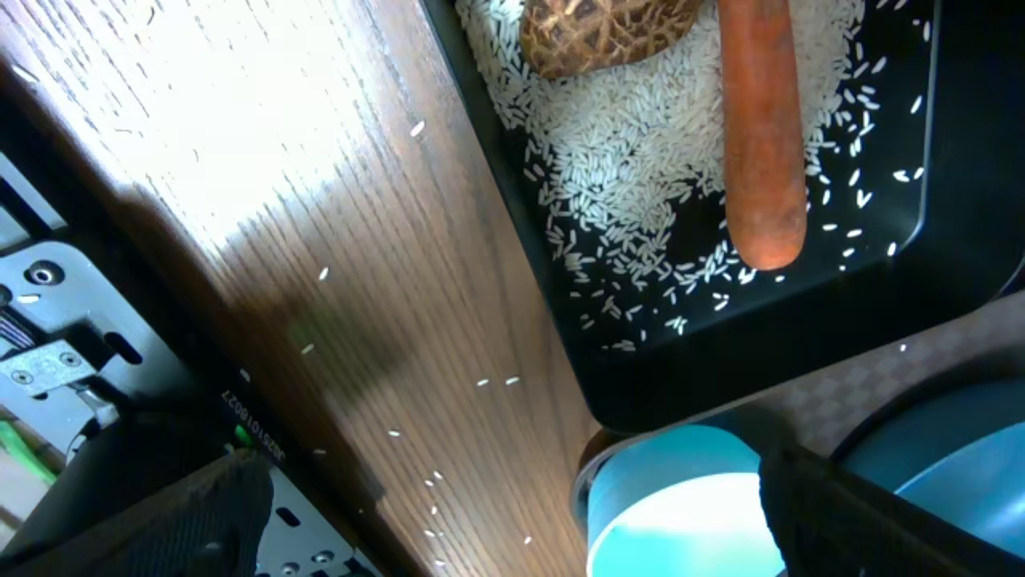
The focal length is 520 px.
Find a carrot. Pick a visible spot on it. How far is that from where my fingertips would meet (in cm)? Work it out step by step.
Where the fingertips would meet: pixel (511, 474), depth: about 9.5 cm
Carrot: pixel (766, 215), depth: about 19.2 cm
Ahead = object depth - fingertip depth = 19.2 - 9.5 = 9.7 cm
Right of the fingertips: about 9.4 cm
Down from the fingertips: about -6.1 cm
Straight-line distance = sqrt(ahead^2 + right^2 + down^2) = sqrt(9.7^2 + 9.4^2 + (-6.1)^2) = 14.8 cm
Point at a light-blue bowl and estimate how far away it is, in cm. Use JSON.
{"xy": [678, 526], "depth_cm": 33.5}
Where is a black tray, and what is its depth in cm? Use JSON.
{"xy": [753, 345], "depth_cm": 24.1}
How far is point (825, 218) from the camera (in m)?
0.230
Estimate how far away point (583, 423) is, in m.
0.280
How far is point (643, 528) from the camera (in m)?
0.328
